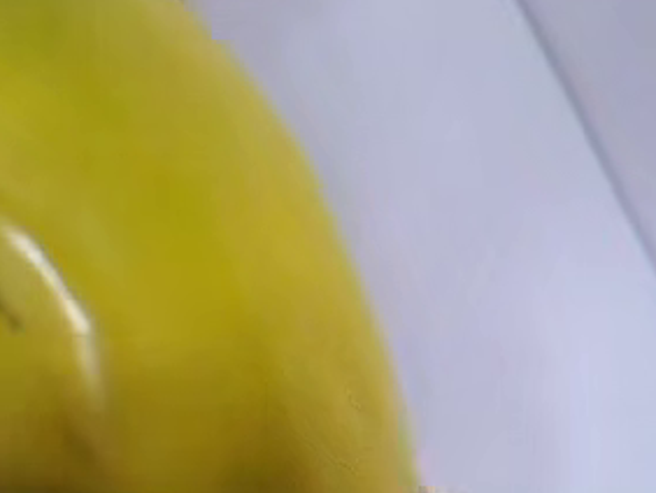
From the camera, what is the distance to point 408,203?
41.7 cm

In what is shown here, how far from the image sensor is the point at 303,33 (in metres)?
0.41

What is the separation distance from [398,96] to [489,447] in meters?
0.13

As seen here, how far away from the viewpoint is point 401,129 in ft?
1.39

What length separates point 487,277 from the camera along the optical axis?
16.78 inches

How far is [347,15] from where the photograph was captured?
0.43m

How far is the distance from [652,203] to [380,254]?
0.13 m

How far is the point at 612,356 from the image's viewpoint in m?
0.45

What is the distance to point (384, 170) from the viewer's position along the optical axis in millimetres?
415

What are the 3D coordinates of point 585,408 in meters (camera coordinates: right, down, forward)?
(0.091, 0.058, 0.434)

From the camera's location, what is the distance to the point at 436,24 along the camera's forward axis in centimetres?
44.7

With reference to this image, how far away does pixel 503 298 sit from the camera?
428 mm

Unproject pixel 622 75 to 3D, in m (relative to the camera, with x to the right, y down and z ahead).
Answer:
(0.111, -0.065, 0.472)

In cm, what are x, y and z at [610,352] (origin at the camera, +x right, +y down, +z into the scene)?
(10.3, 3.9, 44.8)
